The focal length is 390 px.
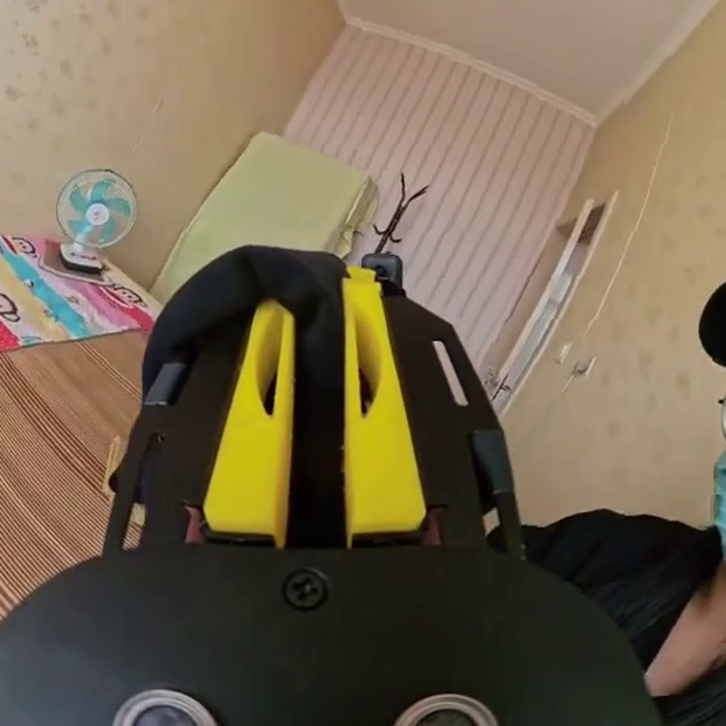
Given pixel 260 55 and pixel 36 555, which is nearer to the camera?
pixel 36 555

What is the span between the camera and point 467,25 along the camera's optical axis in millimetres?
1822

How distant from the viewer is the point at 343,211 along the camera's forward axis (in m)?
2.194

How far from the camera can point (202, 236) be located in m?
2.190

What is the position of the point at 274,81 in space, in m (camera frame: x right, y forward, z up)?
(-0.552, 2.030, 1.816)

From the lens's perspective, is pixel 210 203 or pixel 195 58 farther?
pixel 210 203

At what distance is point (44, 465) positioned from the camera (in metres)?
0.599

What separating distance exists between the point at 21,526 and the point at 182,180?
2022 millimetres

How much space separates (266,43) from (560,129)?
6.810 ft

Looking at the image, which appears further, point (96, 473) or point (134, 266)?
point (134, 266)

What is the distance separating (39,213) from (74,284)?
0.417 metres

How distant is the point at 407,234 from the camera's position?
2.482 meters

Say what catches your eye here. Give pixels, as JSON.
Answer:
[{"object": "black pants", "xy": [278, 289]}]

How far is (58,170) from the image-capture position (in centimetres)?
115.9

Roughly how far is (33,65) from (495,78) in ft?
9.162

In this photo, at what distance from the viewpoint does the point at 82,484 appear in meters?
0.634

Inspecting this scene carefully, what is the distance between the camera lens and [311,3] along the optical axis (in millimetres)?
1794

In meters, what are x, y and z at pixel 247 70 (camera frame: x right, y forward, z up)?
(-0.659, 1.766, 1.697)
